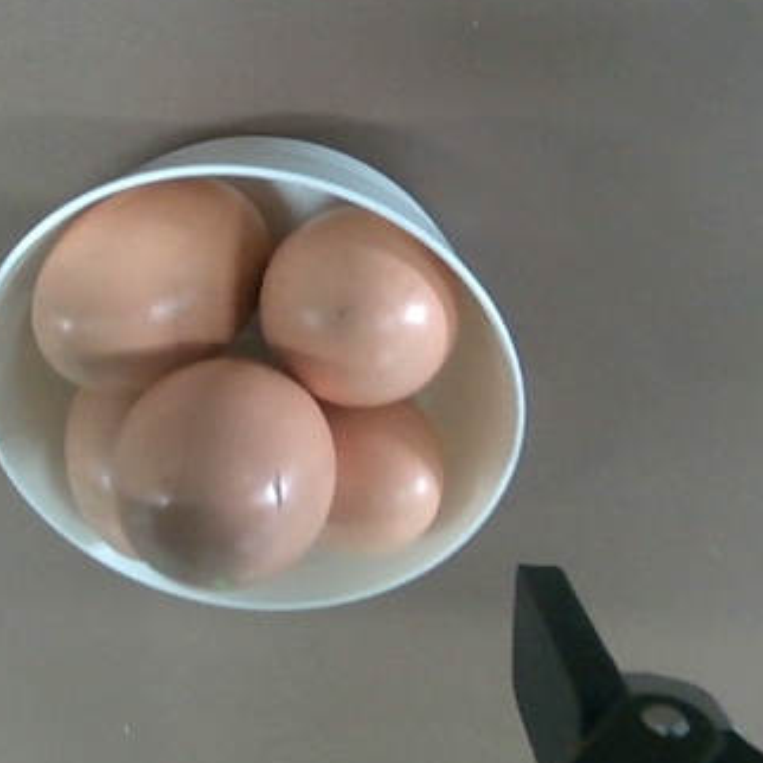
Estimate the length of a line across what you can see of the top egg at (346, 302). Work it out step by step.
Physical size ≈ 4.1 cm
Edge pixels: (280, 249), (434, 372)
Apparent size = sqrt((434 - 280)^2 + (372 - 249)^2) = 197 px
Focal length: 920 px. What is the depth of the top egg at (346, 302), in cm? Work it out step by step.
Depth = focal length * physical size / apparent size = 920 * 4.1 / 197 = 19.1 cm
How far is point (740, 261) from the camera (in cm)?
22.3
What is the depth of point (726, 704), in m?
0.30
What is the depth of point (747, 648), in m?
0.28
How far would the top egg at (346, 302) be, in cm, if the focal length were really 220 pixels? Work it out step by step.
Depth = focal length * physical size / apparent size = 220 * 4.1 / 197 = 4.6 cm
